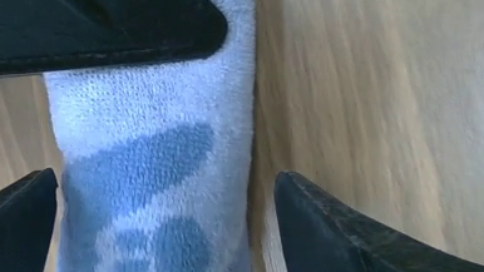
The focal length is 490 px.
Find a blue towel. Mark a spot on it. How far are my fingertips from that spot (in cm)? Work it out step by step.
Where the fingertips would meet: at (164, 179), depth ≈ 14.9 cm
Blue towel: at (156, 232), depth ≈ 13.8 cm
Ahead = object depth − fingertip depth = 13.8 − 14.9 = -1.1 cm
Right of the fingertips ≈ -0.2 cm
Down from the fingertips ≈ 1.4 cm
Straight-line distance = √(ahead² + right² + down²) = √((-1.1)² + (-0.2)² + 1.4²) = 1.8 cm
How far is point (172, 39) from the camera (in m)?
0.132
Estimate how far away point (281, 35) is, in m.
0.167
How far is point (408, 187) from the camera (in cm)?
16.2
